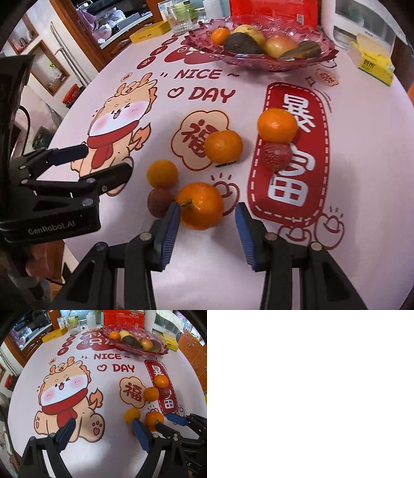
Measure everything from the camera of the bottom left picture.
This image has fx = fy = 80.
Comparing how far pixel column 134, row 394 and pixel column 132, row 357 are from the camera, the farther is pixel column 132, row 357.
Comparing how far pixel column 164, row 417 and pixel column 66, row 348 are from the camera, the farther is pixel column 66, row 348.
Relative to the camera, the bowl at column 152, row 352 sits at a depth of 0.156m.
Judging by eye, pixel column 151, row 354 is 0.170m from the camera.
In camera coordinates, pixel column 90, row 420 has a depth of 0.167m.
A string stretched from pixel column 164, row 417 to pixel column 90, row 420 would measure 0.191m.
Pixel column 132, row 357 and the bowl at column 152, row 352 are 0.094m apart.
The distance from pixel column 151, row 354 to pixel column 134, row 394 is 0.131m.
